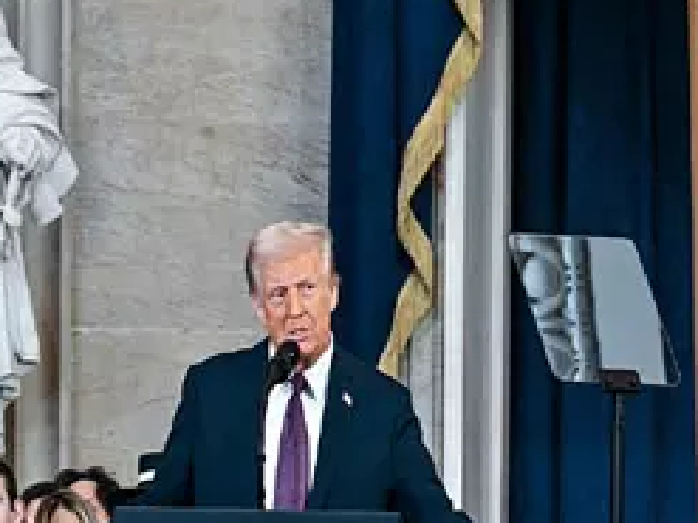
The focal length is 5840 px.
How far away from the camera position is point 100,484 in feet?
46.5

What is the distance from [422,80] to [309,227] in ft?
18.7

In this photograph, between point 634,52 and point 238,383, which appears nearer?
point 238,383

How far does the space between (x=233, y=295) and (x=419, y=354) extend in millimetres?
572

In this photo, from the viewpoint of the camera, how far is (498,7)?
16.2m

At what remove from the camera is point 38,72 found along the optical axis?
51.5 feet

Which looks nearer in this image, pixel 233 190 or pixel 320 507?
pixel 320 507

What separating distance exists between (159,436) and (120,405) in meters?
0.14

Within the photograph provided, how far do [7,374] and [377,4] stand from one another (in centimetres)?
143

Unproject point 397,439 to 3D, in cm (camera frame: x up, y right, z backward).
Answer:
(-31, 8, -1006)

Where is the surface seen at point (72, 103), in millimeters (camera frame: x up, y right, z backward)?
(428, -748, -15797)

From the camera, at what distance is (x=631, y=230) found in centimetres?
1637

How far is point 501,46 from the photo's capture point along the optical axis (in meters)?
16.2

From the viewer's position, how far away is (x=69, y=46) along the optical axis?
51.8ft

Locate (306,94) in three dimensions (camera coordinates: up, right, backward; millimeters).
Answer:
(455, -116, -15963)

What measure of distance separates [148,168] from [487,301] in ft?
3.65

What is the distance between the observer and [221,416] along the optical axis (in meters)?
10.1

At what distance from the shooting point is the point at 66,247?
15752mm

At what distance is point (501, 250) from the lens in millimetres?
16437

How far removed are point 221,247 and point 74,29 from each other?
28.1 inches

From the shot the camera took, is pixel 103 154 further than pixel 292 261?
Yes
